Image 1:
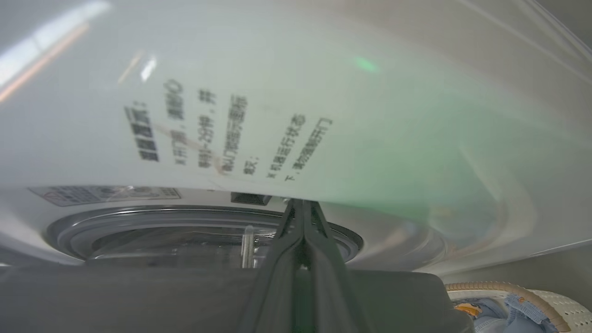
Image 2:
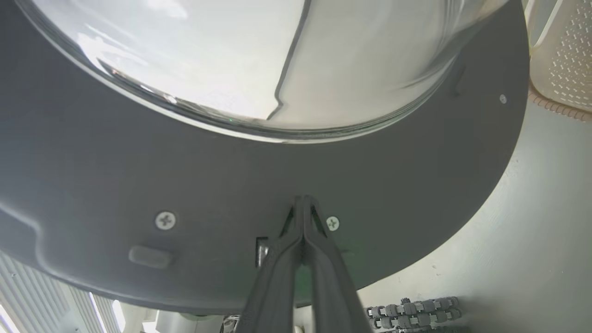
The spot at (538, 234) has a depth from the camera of 32.8 cm.
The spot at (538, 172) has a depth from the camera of 34.0 cm.
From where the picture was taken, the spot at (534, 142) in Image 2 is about 34.5 cm away.
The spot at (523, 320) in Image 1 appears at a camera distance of 31.5 cm.
